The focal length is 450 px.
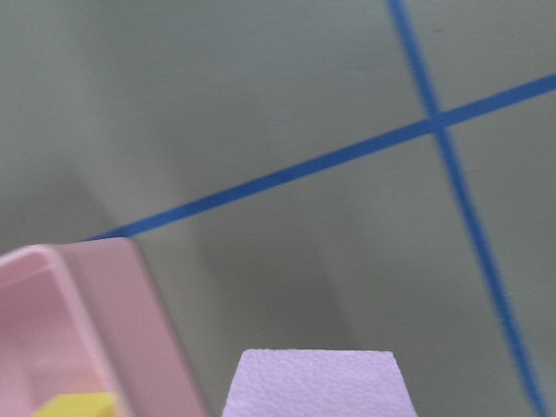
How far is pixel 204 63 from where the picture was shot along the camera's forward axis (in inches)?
13.06

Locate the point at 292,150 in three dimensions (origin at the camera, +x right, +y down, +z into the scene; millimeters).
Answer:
(11, -41, 326)

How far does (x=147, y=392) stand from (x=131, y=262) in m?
0.10

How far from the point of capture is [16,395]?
0.39m

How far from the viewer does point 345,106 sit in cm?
31.5

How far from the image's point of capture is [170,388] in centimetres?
32.8

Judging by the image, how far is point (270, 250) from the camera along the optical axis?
1.106 feet

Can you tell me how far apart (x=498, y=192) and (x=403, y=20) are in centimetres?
13.1

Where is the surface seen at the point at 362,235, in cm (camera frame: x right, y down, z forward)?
(6.0, 1.9, 32.3)

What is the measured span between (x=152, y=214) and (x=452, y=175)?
0.22 meters

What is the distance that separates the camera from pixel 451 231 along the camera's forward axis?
0.31 m

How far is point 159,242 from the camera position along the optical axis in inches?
13.95

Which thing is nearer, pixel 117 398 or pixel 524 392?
pixel 117 398

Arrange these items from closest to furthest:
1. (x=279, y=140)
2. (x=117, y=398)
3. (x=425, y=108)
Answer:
(x=117, y=398)
(x=425, y=108)
(x=279, y=140)

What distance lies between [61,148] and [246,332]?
20.7 cm

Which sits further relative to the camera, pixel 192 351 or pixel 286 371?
pixel 192 351

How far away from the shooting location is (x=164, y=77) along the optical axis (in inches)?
13.34

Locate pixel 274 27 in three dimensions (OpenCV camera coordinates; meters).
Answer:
(-0.003, -0.127, 0.319)

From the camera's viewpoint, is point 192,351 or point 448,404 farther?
point 192,351

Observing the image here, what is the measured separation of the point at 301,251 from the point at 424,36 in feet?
0.55

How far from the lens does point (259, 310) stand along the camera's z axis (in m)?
0.34

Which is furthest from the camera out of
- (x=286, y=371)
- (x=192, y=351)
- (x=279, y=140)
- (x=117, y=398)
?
(x=192, y=351)

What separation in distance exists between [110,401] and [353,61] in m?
0.32
